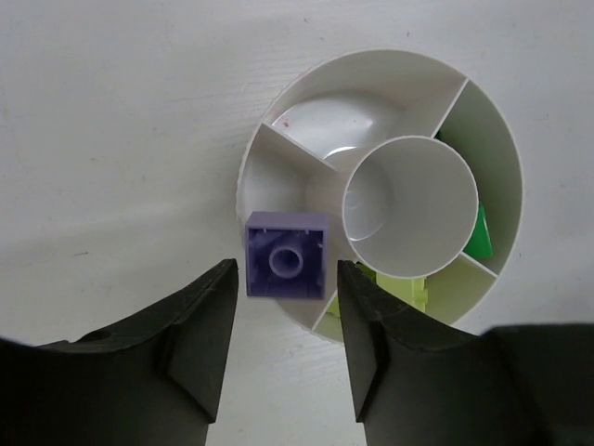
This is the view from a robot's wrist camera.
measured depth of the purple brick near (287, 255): 13.7 cm
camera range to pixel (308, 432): 28.9 cm
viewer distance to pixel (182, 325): 8.4 cm
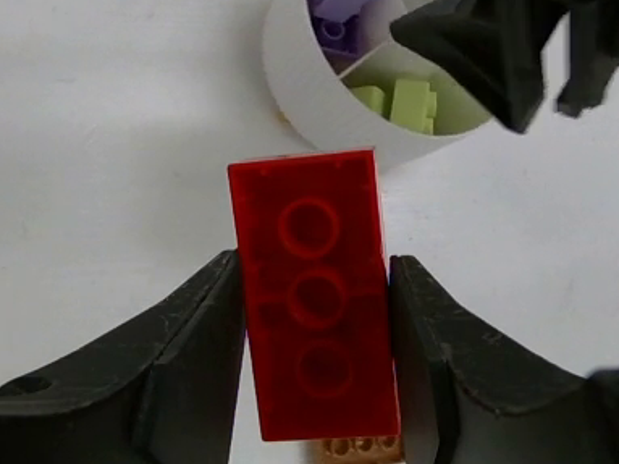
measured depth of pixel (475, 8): 23.3 cm
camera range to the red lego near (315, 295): 14.1 cm
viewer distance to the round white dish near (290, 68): 35.6 cm
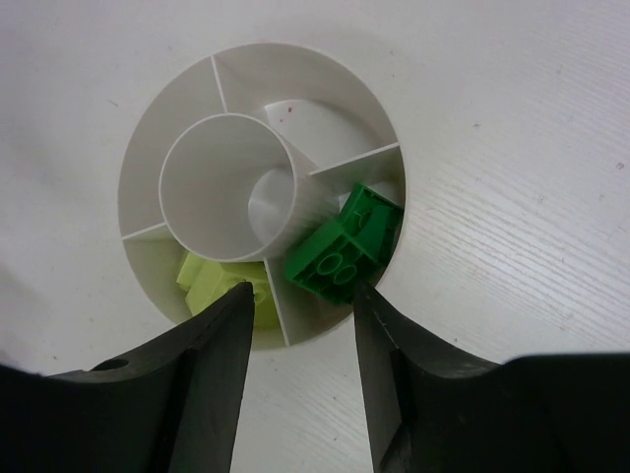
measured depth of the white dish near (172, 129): 21.0 cm
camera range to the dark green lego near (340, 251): 18.9 cm
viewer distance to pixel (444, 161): 25.3 cm
